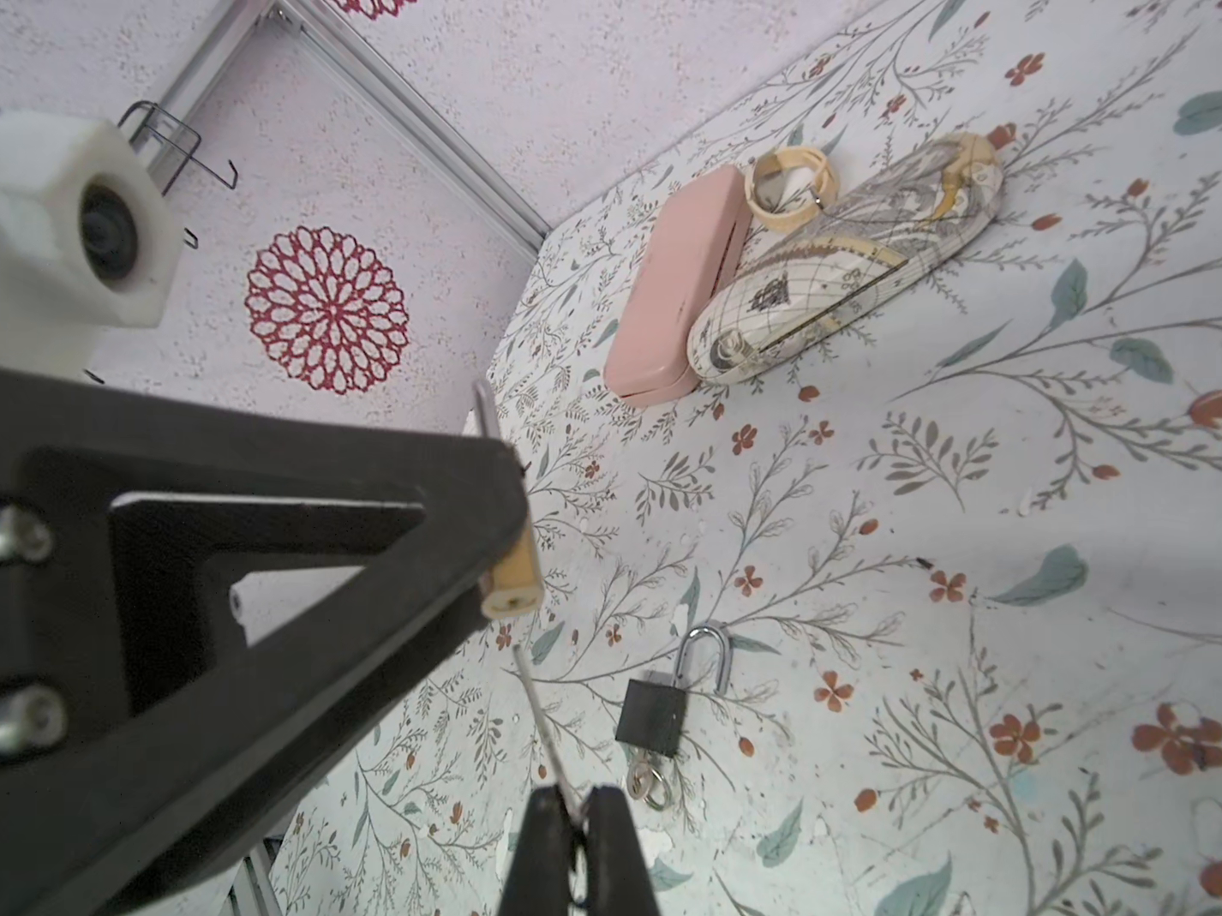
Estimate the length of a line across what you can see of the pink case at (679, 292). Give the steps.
True span ~ 16.8 cm
Edges: (640, 406), (723, 166)
Apparent span = sqrt((723 - 640)**2 + (406 - 166)**2) = 254 px
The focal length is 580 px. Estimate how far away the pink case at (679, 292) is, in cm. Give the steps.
Depth = focal length * true span / apparent span = 580 * 16.8 / 254 = 38.4 cm
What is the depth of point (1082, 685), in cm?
16.9
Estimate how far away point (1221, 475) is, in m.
0.166
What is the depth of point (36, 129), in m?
0.109
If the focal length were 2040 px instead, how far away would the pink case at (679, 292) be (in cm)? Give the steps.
Depth = focal length * true span / apparent span = 2040 * 16.8 / 254 = 134.9 cm
